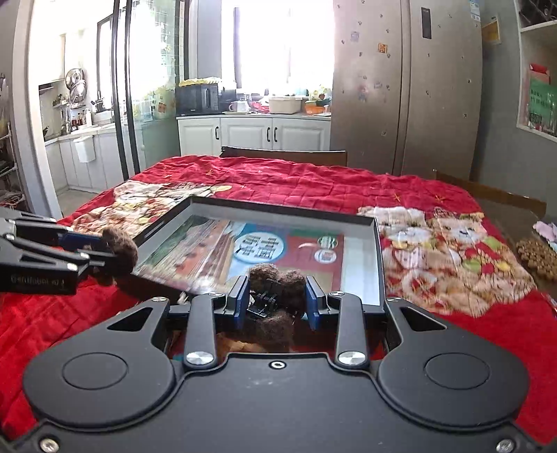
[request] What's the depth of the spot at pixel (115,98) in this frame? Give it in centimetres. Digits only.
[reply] 151
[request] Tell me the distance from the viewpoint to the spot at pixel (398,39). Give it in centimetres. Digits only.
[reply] 106
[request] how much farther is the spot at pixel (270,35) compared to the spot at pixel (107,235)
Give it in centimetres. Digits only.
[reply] 176
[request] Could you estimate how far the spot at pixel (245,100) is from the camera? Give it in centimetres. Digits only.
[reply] 204
